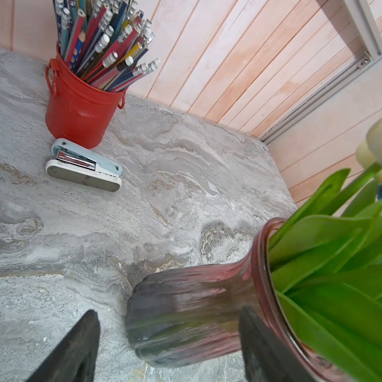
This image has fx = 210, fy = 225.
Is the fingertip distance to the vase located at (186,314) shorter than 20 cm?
Yes.
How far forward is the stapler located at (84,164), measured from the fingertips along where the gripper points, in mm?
~229 mm.
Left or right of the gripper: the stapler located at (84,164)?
Left.
